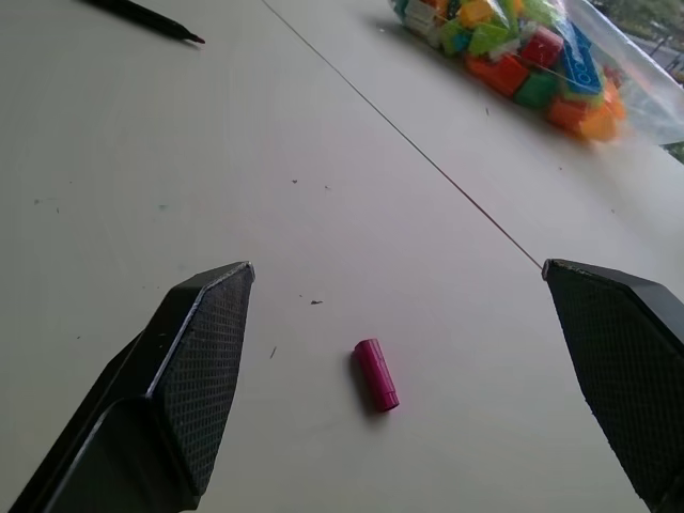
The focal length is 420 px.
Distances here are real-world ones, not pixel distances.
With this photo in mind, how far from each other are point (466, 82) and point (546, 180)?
16.5 centimetres

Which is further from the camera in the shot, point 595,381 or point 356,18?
point 356,18

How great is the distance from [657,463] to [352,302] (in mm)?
167

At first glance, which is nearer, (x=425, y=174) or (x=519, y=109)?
(x=425, y=174)

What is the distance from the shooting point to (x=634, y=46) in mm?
467

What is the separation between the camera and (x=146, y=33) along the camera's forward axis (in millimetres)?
331

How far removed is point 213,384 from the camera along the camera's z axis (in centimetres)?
7.6

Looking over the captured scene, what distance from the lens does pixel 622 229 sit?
41.0cm

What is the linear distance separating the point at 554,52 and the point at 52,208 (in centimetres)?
51.7

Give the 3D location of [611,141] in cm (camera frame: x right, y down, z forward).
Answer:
(36.2, -15.1, 54.9)

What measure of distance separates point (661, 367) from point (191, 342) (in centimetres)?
7.4

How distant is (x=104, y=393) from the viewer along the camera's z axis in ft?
0.19

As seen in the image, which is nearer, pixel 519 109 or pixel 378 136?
pixel 378 136

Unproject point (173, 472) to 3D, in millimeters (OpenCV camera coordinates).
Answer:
(-25, 34, 65)

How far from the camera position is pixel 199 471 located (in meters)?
0.07

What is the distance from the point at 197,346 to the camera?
0.229 ft

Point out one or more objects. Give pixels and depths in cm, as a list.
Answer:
- cap (375, 375): 18.8 cm

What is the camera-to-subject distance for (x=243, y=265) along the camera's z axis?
9.8 cm
